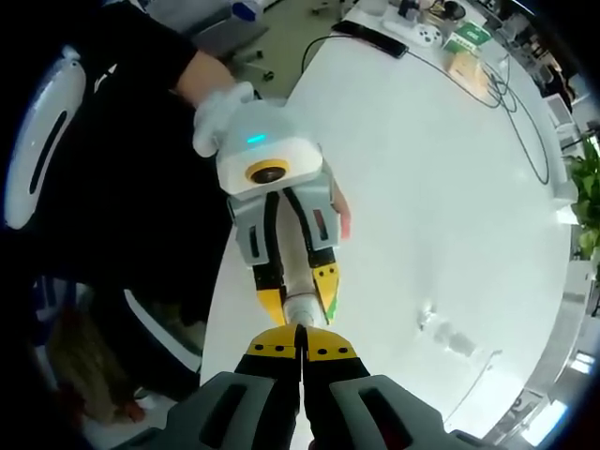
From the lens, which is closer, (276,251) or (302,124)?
(302,124)

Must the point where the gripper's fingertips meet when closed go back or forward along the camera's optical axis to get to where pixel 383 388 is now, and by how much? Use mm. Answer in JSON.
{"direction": "back", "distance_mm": 78}

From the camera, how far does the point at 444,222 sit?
23.9cm

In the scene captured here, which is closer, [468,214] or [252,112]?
[252,112]

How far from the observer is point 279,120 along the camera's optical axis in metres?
0.097

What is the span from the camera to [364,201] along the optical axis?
0.238 metres

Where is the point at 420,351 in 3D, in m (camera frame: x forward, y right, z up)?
(0.230, 0.171, -0.182)

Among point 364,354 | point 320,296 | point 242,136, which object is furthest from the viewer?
point 364,354

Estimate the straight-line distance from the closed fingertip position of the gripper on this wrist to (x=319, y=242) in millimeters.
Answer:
57

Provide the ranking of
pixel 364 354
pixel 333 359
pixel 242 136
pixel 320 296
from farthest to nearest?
1. pixel 364 354
2. pixel 320 296
3. pixel 242 136
4. pixel 333 359

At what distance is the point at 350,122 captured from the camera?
9.52 inches

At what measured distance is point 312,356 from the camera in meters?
0.077

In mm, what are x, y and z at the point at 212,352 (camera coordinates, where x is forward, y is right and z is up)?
(226, -139, -175)

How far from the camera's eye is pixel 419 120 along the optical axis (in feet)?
0.802

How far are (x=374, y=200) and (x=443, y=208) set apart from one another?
0.372ft

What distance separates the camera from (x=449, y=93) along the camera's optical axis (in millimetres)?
250

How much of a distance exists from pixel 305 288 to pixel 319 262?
2.5 centimetres

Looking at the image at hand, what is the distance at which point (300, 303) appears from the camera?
0.145 metres

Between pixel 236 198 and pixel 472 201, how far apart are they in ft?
1.113

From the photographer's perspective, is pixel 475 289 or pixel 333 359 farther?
pixel 475 289

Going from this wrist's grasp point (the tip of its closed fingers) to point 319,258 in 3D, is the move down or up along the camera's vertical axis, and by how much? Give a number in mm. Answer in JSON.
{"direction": "up", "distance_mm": 35}

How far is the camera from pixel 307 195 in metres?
0.161

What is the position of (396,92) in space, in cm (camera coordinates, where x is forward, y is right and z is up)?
(24.6, 14.5, 23.2)

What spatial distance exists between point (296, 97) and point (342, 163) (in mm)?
124

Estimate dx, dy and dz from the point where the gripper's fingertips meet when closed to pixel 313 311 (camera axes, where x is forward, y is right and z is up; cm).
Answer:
(1.7, -0.7, -0.5)

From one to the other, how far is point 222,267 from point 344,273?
152 millimetres

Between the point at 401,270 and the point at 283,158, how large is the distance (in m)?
0.207
